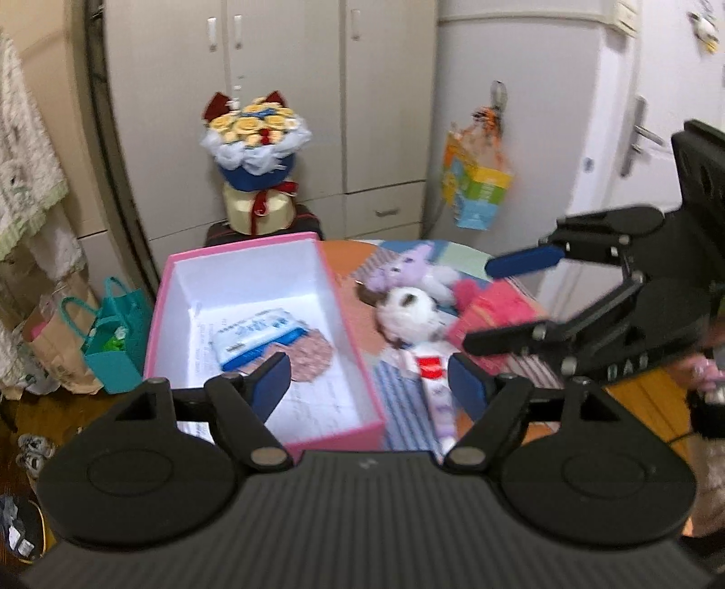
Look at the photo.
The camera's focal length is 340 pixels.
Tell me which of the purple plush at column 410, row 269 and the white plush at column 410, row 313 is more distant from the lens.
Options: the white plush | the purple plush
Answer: the purple plush
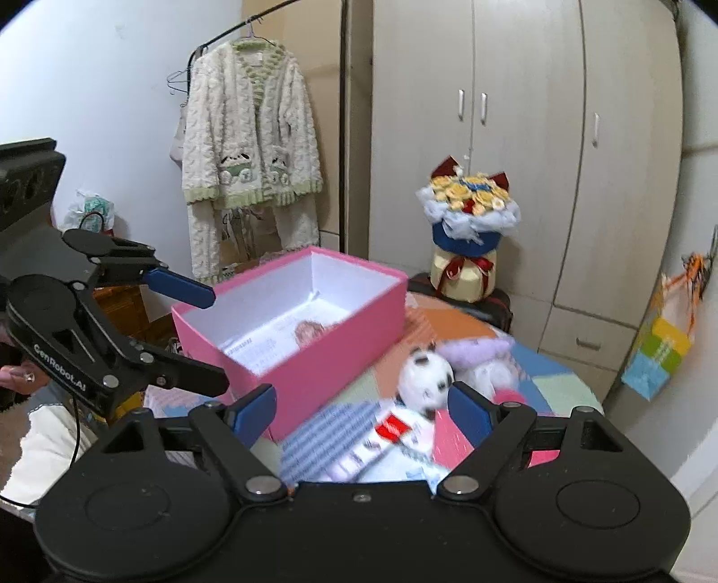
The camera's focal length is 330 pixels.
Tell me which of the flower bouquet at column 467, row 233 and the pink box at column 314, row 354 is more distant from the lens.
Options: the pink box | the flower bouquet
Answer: the flower bouquet
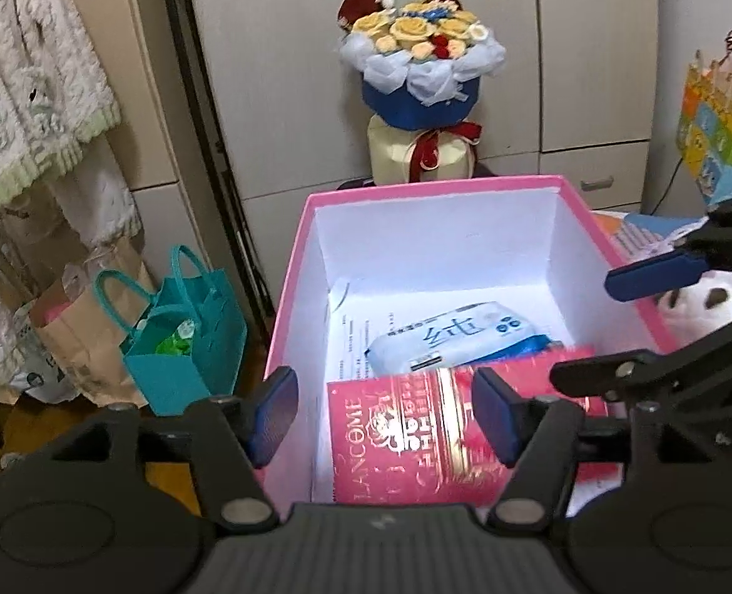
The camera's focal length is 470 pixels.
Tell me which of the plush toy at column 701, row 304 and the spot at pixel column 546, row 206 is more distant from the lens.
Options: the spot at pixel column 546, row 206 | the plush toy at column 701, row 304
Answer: the spot at pixel column 546, row 206
